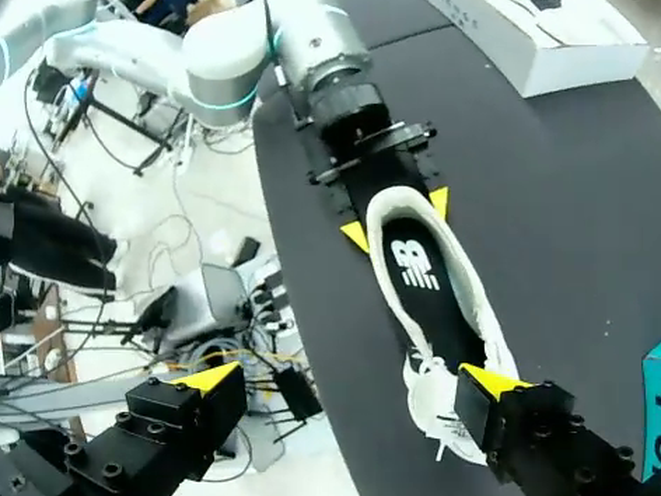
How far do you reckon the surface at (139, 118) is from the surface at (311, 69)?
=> It comes to 175.8 centimeters.
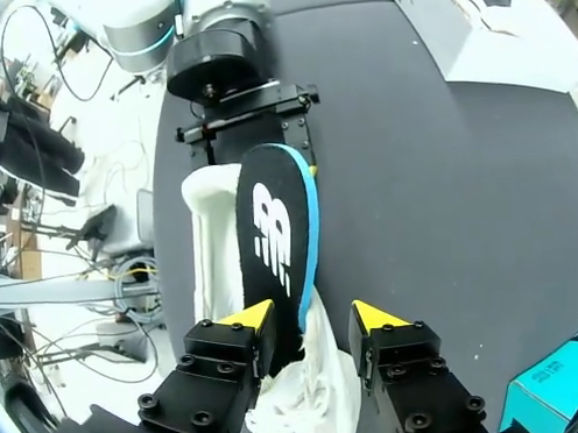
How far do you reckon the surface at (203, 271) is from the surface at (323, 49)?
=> It comes to 29.5 centimeters.
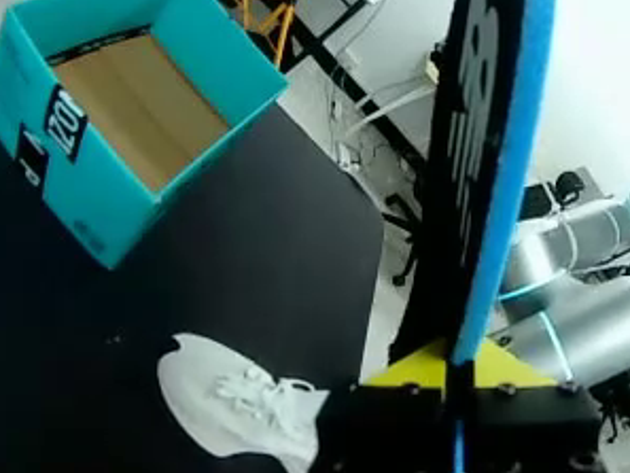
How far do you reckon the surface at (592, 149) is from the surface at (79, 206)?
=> It comes to 367.0 centimeters.
